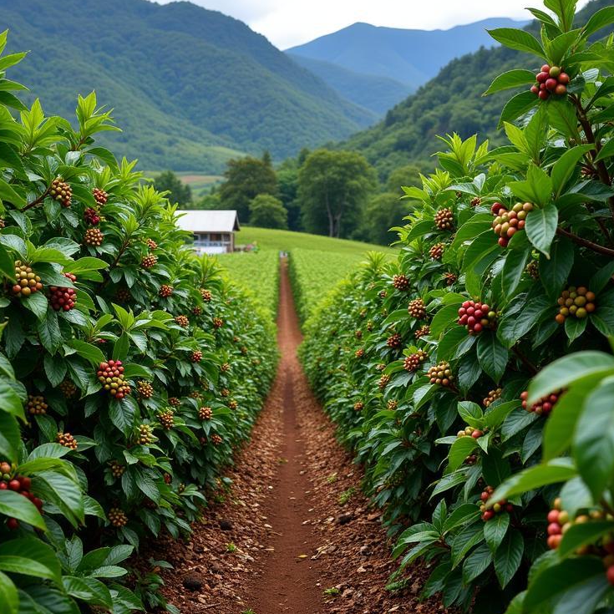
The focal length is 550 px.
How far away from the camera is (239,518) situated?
5.92 meters

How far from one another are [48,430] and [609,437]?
256 cm

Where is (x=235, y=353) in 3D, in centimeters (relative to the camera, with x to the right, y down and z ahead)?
(-103, 67, 792)

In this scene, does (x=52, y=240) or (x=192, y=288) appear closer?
(x=52, y=240)

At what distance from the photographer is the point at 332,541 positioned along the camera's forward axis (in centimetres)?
541

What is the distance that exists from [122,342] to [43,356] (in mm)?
499

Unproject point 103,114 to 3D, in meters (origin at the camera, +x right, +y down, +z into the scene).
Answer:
(-1.43, -1.35, 3.74)

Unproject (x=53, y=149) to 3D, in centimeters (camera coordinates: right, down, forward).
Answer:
(-165, -102, 347)

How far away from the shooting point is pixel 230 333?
7922 millimetres

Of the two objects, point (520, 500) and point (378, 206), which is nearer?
point (520, 500)

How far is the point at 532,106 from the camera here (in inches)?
95.9

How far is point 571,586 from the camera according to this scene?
1367 millimetres

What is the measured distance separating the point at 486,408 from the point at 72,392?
2288 millimetres

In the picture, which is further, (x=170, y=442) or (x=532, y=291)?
(x=170, y=442)

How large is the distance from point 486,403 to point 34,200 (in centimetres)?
282

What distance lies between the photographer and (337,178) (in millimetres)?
72765

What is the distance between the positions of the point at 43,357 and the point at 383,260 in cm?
499

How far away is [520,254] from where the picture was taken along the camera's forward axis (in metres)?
2.19

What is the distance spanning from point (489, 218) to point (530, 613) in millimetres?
1516

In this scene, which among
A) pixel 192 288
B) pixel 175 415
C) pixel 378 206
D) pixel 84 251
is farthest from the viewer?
pixel 378 206

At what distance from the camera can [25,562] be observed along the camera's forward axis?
164 centimetres

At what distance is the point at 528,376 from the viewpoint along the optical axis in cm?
259

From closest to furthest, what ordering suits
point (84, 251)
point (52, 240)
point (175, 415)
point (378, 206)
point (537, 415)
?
point (537, 415) → point (52, 240) → point (84, 251) → point (175, 415) → point (378, 206)
